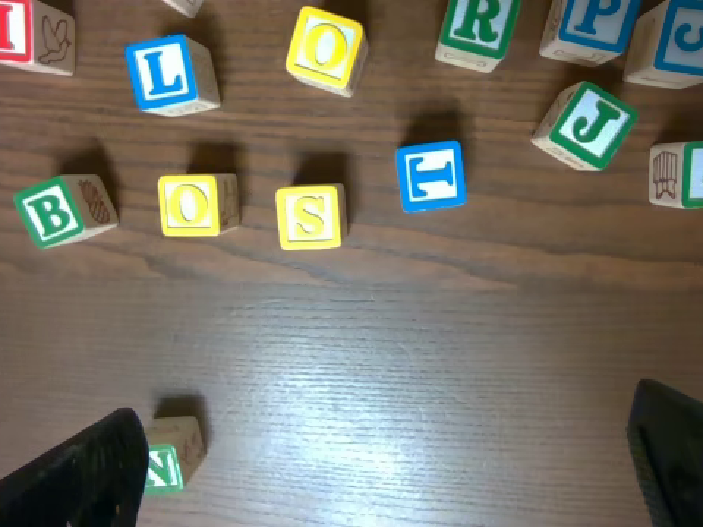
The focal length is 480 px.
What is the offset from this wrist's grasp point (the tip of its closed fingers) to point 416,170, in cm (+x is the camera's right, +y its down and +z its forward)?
(2.7, -7.8, 12.5)

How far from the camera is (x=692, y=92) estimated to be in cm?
22.7

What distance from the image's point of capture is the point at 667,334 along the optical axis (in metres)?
0.25

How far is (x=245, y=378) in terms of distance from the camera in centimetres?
28.5

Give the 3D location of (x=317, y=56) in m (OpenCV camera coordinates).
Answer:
(-0.015, -0.094, 0.216)

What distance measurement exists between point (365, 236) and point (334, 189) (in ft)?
0.14

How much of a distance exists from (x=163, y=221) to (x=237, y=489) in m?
0.18

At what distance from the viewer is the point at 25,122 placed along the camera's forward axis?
0.27 m

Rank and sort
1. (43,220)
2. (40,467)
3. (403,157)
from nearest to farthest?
(40,467) < (403,157) < (43,220)

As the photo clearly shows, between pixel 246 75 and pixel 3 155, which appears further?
pixel 3 155

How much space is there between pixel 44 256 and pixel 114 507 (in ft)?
0.80

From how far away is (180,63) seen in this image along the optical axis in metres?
0.22

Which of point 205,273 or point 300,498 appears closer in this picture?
point 205,273

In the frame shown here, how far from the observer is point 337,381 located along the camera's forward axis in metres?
0.28

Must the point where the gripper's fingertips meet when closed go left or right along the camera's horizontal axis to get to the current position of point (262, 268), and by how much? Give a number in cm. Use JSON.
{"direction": "left", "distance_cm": 5.3}

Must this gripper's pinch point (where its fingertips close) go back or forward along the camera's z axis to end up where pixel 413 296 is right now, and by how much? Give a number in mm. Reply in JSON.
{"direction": "forward", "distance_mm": 169}

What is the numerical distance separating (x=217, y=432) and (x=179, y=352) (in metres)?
0.06

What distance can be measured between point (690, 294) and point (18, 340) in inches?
15.36

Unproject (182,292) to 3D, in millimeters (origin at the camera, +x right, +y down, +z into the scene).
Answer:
(-97, 16, 278)

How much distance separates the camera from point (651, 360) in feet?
0.84

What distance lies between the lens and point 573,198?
0.24 meters

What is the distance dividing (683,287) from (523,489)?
14.8 cm

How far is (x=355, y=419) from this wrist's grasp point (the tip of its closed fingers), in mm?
196

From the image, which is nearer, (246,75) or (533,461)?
(246,75)

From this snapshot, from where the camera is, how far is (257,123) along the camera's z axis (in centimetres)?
25.4

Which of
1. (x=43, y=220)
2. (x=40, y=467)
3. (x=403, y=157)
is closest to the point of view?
(x=40, y=467)

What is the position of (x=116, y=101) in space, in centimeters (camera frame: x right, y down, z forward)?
(-12.7, -8.7, 26.0)
